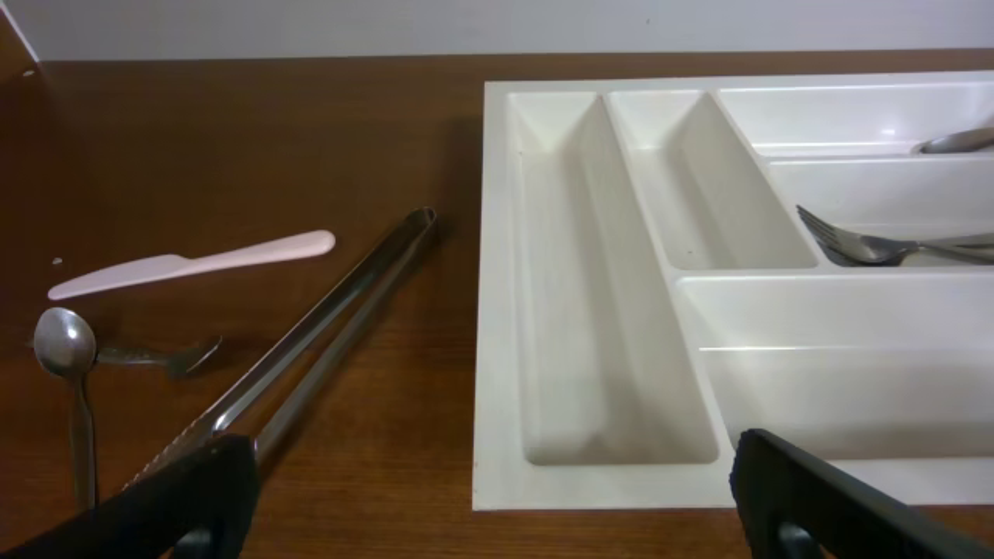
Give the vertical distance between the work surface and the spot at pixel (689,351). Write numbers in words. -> five centimetres
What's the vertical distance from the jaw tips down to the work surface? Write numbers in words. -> thirteen centimetres
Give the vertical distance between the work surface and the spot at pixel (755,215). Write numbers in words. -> three centimetres
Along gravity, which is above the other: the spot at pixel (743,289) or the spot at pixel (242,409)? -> the spot at pixel (743,289)
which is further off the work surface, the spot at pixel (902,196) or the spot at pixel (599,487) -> the spot at pixel (599,487)
